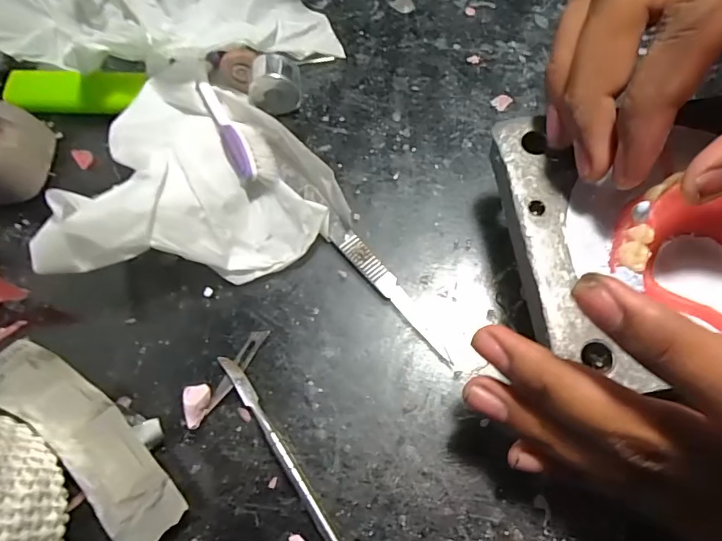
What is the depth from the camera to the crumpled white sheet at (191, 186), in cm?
20.0
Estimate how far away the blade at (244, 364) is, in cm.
18.7
